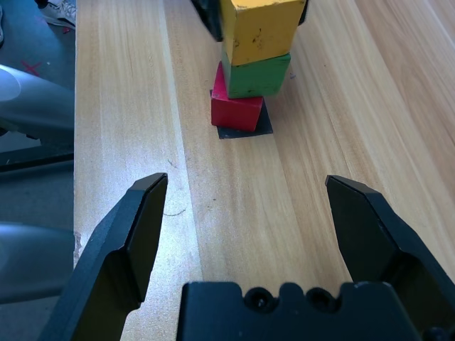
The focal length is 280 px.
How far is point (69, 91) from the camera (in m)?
0.497
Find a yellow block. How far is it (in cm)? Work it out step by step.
Position in the image: (259, 28)
Edge pixels: (223, 32), (293, 32)
Span in pixels = 293 - 223 = 70 px
True span ≈ 4.4 cm
Depth = focal length × true span / span in pixels = 280 × 4.4 / 70 = 17.6 cm
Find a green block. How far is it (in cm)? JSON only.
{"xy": [258, 78], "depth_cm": 20.6}
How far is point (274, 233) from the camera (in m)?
0.220
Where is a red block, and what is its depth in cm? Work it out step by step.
Position in the image: (236, 113)
Edge pixels: (211, 92), (261, 104)
Span in pixels = √((261 - 211)² + (104 - 92)²) = 51 px
True span ≈ 4.1 cm
Depth = focal length × true span / span in pixels = 280 × 4.1 / 51 = 22.5 cm
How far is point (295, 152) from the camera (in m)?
0.249
